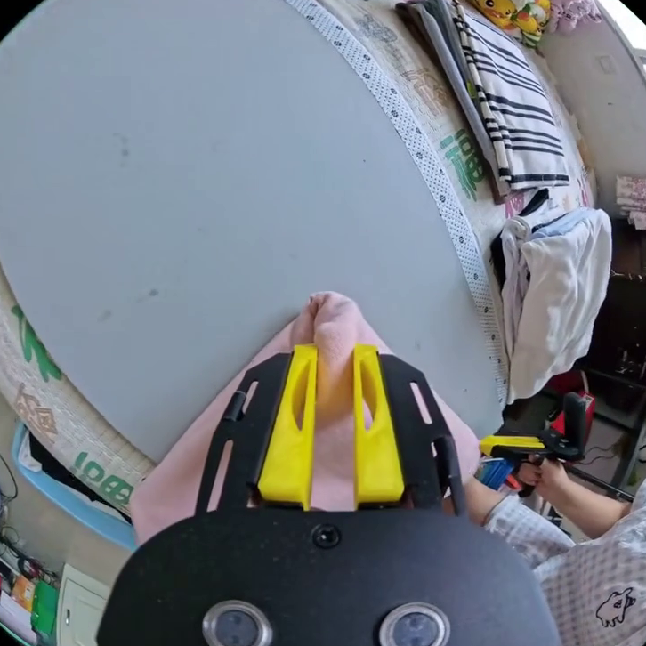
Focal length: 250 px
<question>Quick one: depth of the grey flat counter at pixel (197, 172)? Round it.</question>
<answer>19 centimeters</answer>
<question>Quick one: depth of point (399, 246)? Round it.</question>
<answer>28 centimeters</answer>
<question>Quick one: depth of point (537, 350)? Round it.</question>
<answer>37 centimeters</answer>
